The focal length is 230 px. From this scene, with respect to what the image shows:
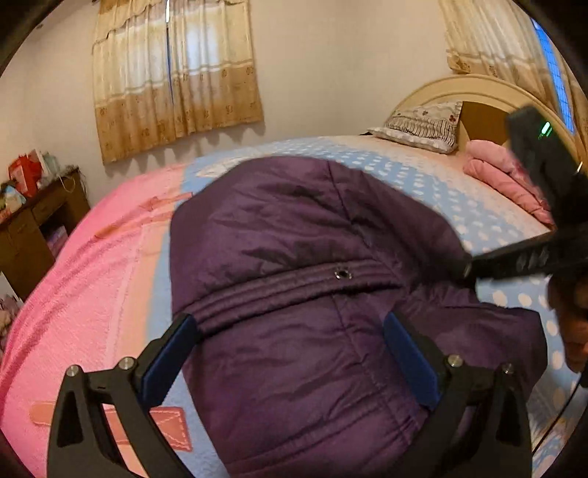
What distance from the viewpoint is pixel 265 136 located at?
1711 mm

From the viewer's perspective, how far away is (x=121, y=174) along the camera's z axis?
4.617ft

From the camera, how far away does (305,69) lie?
1460 mm

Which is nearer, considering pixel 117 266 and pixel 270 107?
pixel 117 266

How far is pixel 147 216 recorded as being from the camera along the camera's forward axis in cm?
48.8

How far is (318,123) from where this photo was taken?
5.864 ft

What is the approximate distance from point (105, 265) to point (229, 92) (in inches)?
64.10

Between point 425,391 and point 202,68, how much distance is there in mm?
1938

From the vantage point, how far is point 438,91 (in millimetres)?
818

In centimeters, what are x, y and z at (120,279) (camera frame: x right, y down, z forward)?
(-26.3, 4.3, 28.3)

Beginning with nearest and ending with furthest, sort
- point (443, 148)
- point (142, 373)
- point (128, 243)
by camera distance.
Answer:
point (142, 373), point (128, 243), point (443, 148)

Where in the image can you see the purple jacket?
(294, 257)

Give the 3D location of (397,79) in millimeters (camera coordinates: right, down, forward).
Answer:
(809, -1259, 1130)

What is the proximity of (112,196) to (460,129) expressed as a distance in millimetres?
1650

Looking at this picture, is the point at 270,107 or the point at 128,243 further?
the point at 270,107

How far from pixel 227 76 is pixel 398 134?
4.266ft

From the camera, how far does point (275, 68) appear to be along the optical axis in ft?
4.564

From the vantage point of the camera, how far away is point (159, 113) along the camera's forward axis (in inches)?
49.24
